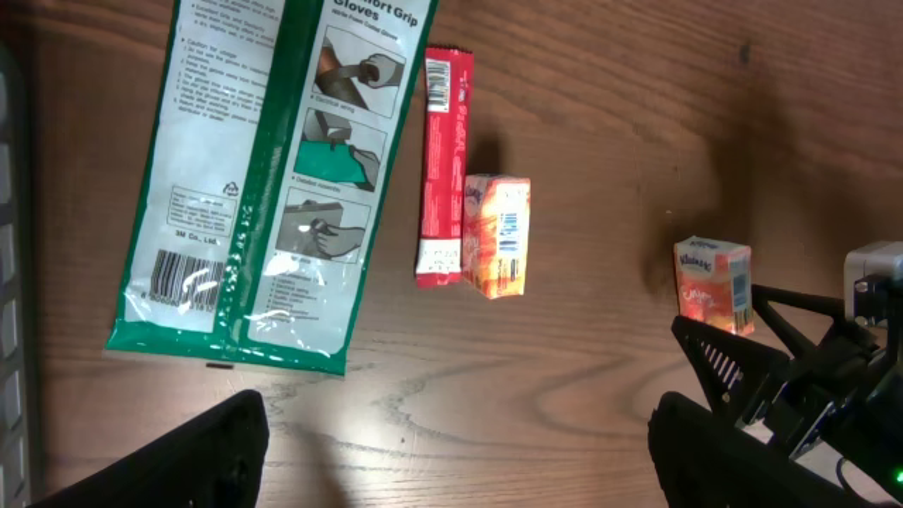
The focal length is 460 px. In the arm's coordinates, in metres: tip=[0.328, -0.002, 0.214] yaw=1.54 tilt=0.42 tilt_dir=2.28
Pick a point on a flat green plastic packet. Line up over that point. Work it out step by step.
Flat green plastic packet: at (247, 170)
Where the gripper would land: (349, 251)
Offset right in the image ≈ -0.058 m
Offset up in the image ≈ 0.050 m
Image right, in the arm's axes = (cos(yaw), sin(yaw)) = (cos(1.54), sin(1.54)) = (0.031, 1.000)
Image up, in the arm's axes = (-sin(yaw), cos(yaw)) = (-1.000, 0.031)
Move = offset right × image right + offset up × image up = -0.058 × (0.031, 1.000) + 0.050 × (-1.000, 0.031) = (-0.052, -0.056) m
Goal = tip + move = (0.328, -0.002) + (-0.052, -0.056) = (0.276, -0.058) m
Distance to move = √((-0.052)² + (-0.056)²) = 0.076 m
Lined up already (within 0.02 m)? 0.076 ≥ 0.02, so no
